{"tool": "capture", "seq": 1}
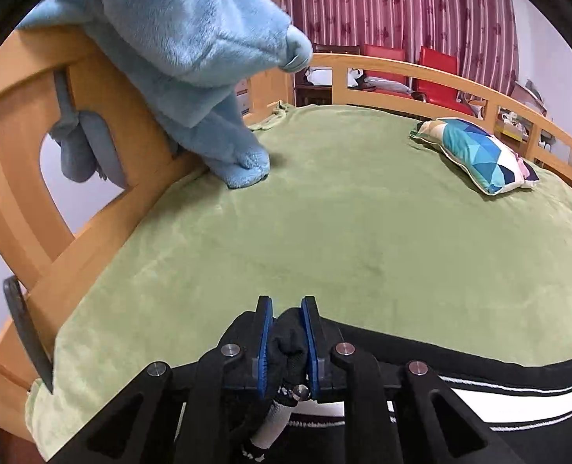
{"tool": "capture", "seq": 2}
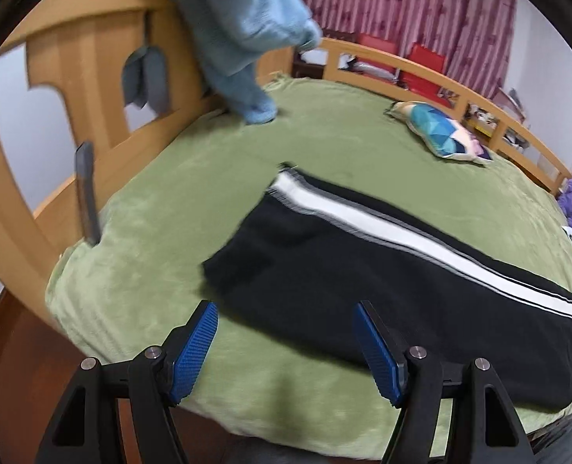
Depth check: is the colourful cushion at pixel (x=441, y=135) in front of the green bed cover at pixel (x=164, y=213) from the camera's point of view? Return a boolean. False
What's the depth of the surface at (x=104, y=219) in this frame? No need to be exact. 265 mm
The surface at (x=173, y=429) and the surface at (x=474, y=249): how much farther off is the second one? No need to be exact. 261 mm
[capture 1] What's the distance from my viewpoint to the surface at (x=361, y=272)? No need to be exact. 270 mm
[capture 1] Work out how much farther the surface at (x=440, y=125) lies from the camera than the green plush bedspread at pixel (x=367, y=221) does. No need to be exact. 179 mm
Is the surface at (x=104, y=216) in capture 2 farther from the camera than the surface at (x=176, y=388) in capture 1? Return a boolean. True
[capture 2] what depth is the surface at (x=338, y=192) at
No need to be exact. 335 mm
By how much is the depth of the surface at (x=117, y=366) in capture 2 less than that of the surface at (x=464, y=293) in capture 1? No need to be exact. 167 mm
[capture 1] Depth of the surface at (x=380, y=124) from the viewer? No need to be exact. 713 mm
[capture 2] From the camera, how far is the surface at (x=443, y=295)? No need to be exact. 237 mm
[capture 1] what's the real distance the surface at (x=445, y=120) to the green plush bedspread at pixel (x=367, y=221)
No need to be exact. 504 mm
